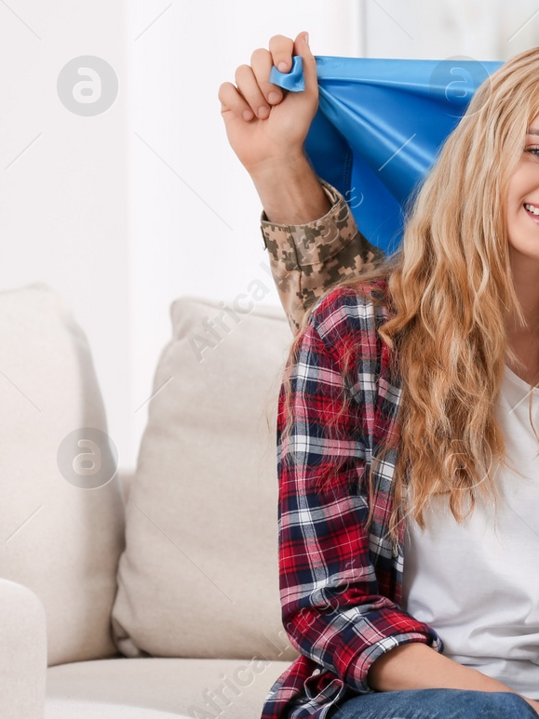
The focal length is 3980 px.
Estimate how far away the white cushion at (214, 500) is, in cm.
397.8
